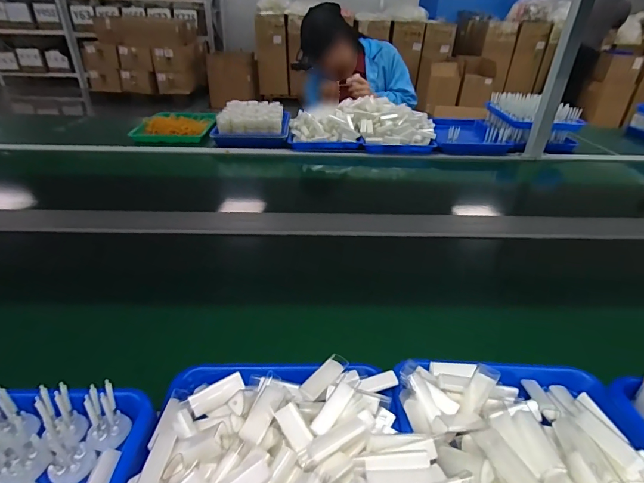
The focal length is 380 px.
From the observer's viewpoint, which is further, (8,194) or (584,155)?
(8,194)

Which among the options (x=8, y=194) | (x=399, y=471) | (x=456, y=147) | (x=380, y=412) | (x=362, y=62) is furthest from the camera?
(x=8, y=194)

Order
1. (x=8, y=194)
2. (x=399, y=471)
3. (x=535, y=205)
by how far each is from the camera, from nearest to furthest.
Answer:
(x=399, y=471) < (x=535, y=205) < (x=8, y=194)

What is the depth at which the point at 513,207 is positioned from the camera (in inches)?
52.63

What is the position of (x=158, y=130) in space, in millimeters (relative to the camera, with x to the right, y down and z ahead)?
(-551, -375, 1263)

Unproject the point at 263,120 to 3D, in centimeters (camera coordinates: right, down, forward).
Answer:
(-18.5, -38.6, 119.2)

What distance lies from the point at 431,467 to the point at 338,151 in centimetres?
100.5

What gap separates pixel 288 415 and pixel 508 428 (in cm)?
20.3

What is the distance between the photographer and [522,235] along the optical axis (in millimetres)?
955

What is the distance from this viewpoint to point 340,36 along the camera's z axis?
4.808 ft

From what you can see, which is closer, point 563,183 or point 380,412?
point 380,412

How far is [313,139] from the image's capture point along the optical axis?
3.918 ft

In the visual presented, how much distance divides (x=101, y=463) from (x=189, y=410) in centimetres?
8.3

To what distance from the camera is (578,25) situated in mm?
977

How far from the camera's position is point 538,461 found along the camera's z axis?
0.32 meters

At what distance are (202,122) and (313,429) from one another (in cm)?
134.4

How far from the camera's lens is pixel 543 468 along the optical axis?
0.31m

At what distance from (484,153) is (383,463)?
109.7 centimetres

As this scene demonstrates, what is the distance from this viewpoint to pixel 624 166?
1275mm

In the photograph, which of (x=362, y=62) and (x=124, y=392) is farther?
(x=362, y=62)

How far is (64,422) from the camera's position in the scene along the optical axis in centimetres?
35.6

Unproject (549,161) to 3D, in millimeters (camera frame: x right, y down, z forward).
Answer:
(727, -254, 1198)

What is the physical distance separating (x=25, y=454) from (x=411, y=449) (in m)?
0.35
